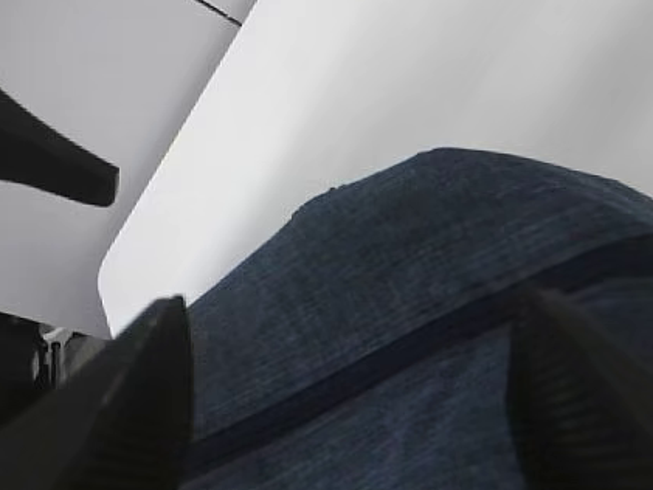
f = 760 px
- What is the distance between the surface at (x=269, y=50) and the lunch bag at pixel (x=481, y=248), measured point to point? [inches] Just the number.
= 22.8
- Which sits in front relative to the camera, the lunch bag at pixel (x=481, y=248) or the surface at (x=376, y=86)?
= lunch bag at pixel (x=481, y=248)
- Give me the depth of the surface at (x=628, y=123). [inches] Just the number.
= 14.8
- Looking at this photo, is the surface at (x=199, y=346) farther from the camera than the surface at (x=445, y=276)?
= Yes.
- As seen in the photo, which lies farther from the camera: the surface at (x=602, y=363) or the surface at (x=380, y=162)?
= surface at (x=380, y=162)
- For this image, is the surface at (x=269, y=50) less than 20in away from the camera?
= No.
